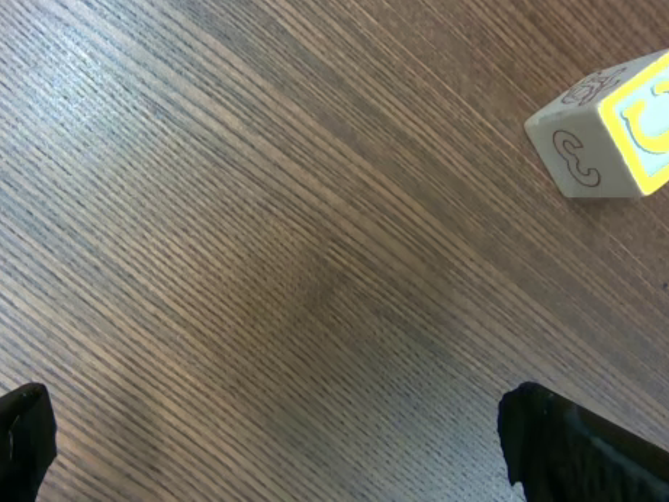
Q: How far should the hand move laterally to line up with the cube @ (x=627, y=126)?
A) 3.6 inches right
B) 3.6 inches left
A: A
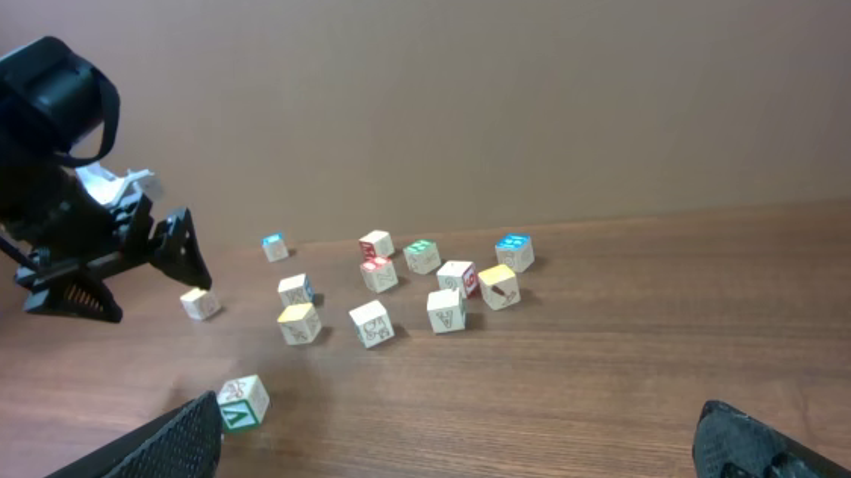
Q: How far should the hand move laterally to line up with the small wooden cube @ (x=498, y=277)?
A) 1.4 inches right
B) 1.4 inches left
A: A
